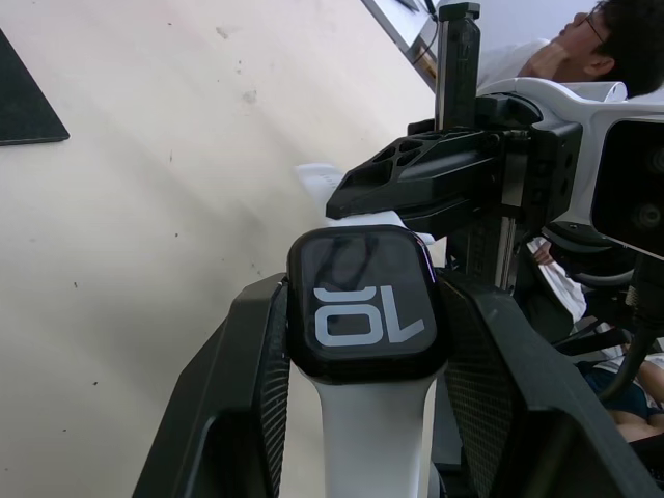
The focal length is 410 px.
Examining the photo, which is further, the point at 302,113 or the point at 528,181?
the point at 302,113

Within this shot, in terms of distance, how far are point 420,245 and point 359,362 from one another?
3.5 cm

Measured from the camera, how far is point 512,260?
161mm

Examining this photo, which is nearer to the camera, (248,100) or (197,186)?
(197,186)

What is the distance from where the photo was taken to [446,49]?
0.142m

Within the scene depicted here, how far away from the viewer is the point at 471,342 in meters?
0.075

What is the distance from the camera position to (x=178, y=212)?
19.4 centimetres

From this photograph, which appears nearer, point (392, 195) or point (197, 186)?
point (392, 195)

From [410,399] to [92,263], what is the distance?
130 millimetres

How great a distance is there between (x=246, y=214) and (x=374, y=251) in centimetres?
14.0

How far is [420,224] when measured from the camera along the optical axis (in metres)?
0.126

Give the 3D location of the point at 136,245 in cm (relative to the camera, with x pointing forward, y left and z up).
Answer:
(17.2, 8.0, 0.2)

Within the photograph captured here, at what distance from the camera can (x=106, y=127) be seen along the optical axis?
0.617 feet

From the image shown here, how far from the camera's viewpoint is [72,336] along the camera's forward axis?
0.139m

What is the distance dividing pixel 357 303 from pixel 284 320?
16 mm

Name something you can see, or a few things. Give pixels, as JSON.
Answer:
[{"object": "person", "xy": [611, 30]}]

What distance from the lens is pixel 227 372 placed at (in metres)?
0.063

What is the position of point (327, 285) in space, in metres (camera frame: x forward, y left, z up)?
(0.092, 0.000, -0.008)
